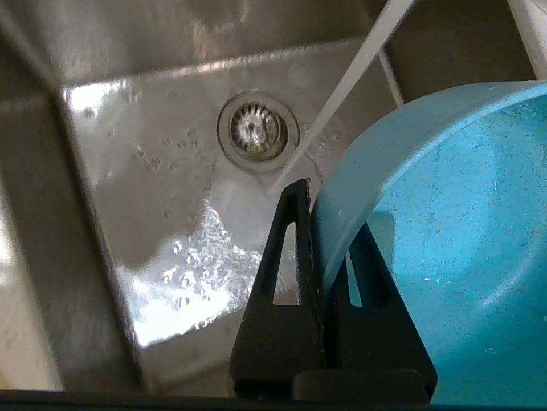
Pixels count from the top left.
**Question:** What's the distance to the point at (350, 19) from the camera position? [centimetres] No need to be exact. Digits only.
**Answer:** 52

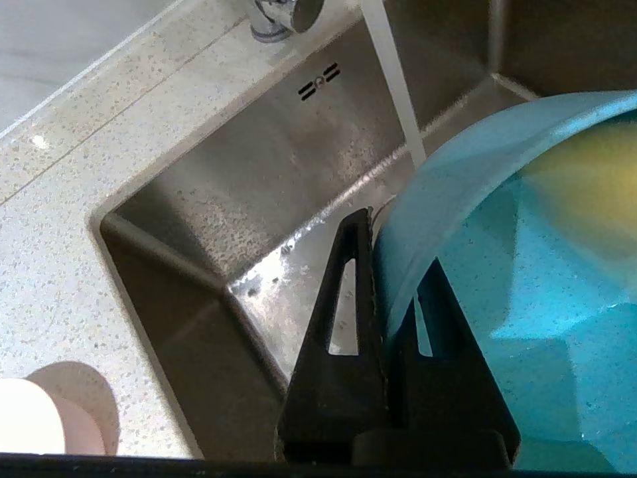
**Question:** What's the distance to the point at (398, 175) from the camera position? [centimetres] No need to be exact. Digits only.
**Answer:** 56

